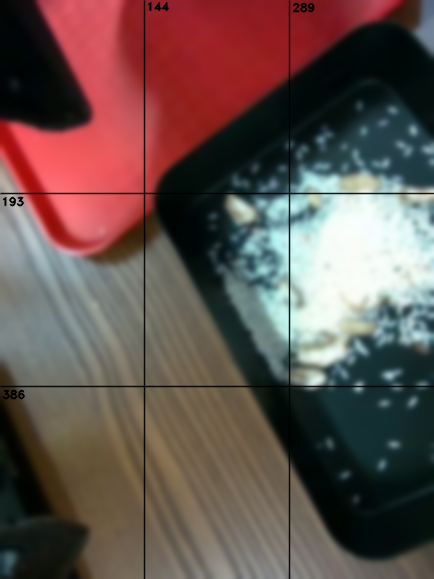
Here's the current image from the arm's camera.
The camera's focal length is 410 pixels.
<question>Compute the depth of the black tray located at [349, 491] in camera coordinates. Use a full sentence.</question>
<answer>In camera coordinates, the black tray located at [349, 491] has a depth of 25 cm.</answer>
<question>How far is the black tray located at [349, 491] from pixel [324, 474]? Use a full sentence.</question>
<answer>The segment joining the black tray located at [349, 491] and pixel [324, 474] has a length of 2 cm.</answer>
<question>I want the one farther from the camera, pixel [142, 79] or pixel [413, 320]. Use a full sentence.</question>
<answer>As for pixel [142, 79] and pixel [413, 320], the farther away is pixel [142, 79].</answer>
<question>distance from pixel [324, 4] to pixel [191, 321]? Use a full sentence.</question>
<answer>The vector from pixel [324, 4] to pixel [191, 321] has a length of 25 cm.</answer>
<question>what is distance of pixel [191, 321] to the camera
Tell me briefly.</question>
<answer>In camera coordinates, pixel [191, 321] has a depth of 31 cm.</answer>
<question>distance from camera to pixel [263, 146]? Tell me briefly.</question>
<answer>From the lens, pixel [263, 146] is about 30 cm away.</answer>
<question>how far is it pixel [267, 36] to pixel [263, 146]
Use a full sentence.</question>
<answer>Taking depth into account, pixel [267, 36] and pixel [263, 146] are 9 cm apart.</answer>
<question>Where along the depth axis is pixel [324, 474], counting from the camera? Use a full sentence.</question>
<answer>The estimated depth of pixel [324, 474] from the camera is 25 cm.</answer>
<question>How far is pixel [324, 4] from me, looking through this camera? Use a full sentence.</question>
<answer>In this image, the depth of pixel [324, 4] is roughly 31 cm.</answer>
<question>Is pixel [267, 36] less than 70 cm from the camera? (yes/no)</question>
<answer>Yes</answer>
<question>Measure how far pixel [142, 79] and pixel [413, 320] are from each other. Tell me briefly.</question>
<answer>Pixel [142, 79] and pixel [413, 320] are 29 cm apart.</answer>
